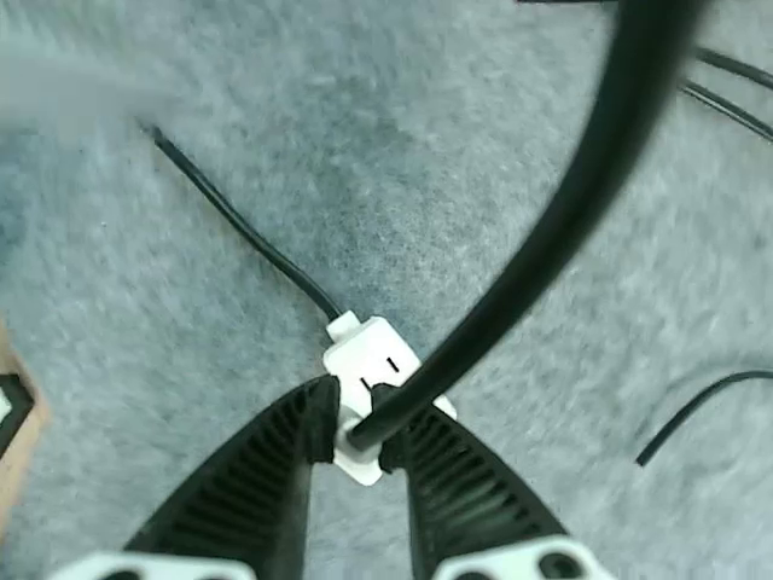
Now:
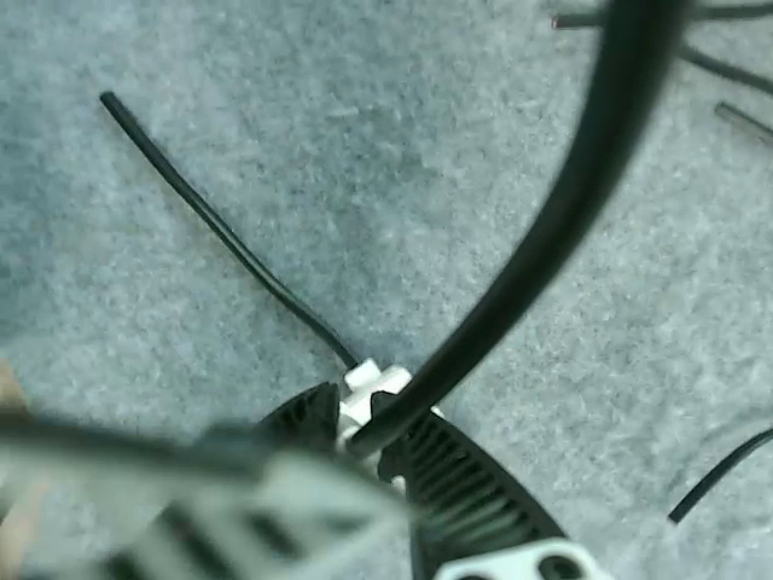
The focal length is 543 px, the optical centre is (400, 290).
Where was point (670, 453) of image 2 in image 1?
[637, 401]
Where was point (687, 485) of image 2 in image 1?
[653, 430]
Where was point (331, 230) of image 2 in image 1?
[312, 191]
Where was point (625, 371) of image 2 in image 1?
[591, 323]
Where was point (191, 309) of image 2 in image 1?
[178, 266]
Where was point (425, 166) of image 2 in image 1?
[400, 130]
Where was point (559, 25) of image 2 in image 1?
[519, 3]
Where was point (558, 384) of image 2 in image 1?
[530, 337]
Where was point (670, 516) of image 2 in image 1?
[637, 460]
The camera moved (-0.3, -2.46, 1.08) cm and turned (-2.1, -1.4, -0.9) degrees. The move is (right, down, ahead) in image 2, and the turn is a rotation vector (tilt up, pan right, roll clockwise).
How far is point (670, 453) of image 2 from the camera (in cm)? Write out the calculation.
Match in image 1: (637, 401)
Lens distortion: small
Corrected for the turn = (637, 401) rotated by (2.1, 1.4, 0.9) degrees = (650, 385)
Parallax in y = 385 - 453 = -68 px
Pixels from centre = 385 - 290 = 95 px
Depth = (focal length * move down - pixels from centre * move ahead) / parallax = (543 * (-2.46) - 95 * 1.08) / (-68) = (-1335.78 - 102.6) / (-68) = -1438.38 / (-68) = 21.2 cm
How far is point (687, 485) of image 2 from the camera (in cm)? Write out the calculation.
Match in image 1: (653, 430)
Lens distortion: small
Corrected for the turn = (653, 430) rotated by (2.1, 1.4, 0.9) degrees = (665, 415)
Parallax in y = 415 - 485 = -70 px
Pixels from centre = 415 - 290 = 125 px
Depth = (focal length * move down - pixels from centre * move ahead) / parallax = (543 * (-2.46) - 125 * 1.08) / (-70) = (-1335.78 - 135) / (-70) = -1470.78 / (-70) = 21.0 cm
